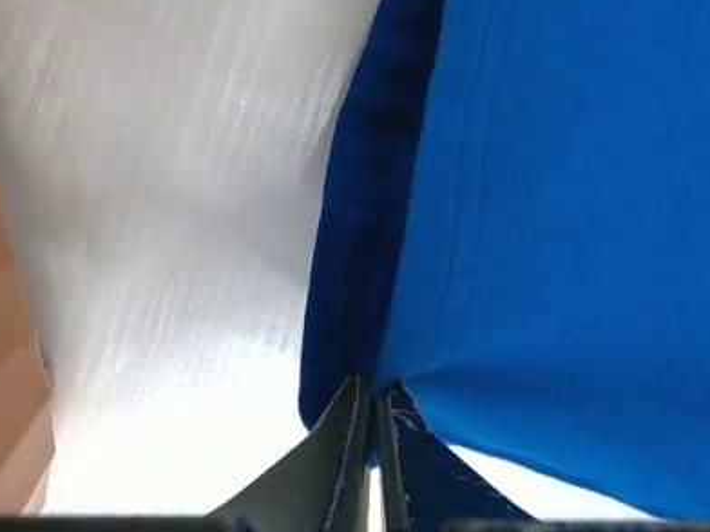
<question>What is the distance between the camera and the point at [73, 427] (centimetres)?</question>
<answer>20.8</answer>
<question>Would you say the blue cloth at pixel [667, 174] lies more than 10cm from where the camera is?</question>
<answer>yep</answer>
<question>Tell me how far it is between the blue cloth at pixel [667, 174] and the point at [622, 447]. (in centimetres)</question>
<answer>8.3</answer>
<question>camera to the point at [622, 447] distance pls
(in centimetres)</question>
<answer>21.4</answer>
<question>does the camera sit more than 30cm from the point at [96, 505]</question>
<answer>nope</answer>
